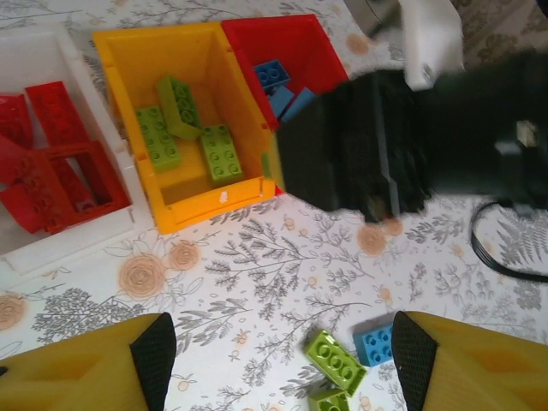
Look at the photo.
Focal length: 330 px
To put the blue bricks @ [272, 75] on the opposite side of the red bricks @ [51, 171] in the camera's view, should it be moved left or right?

left

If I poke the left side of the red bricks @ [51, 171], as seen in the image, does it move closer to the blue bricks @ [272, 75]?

yes

